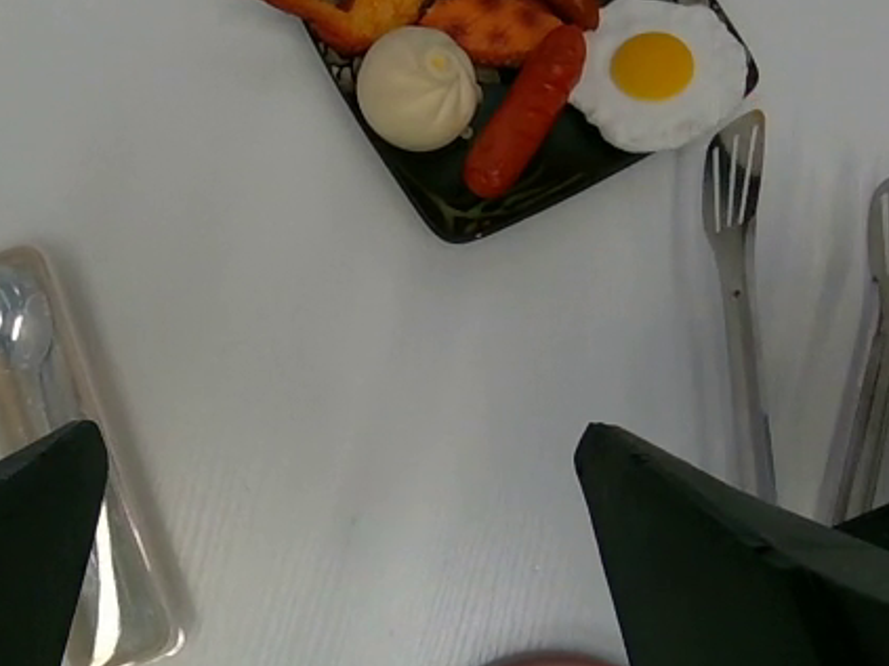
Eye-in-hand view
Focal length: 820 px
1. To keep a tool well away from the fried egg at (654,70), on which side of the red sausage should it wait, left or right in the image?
left
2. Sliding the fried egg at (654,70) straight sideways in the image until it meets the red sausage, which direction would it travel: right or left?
left
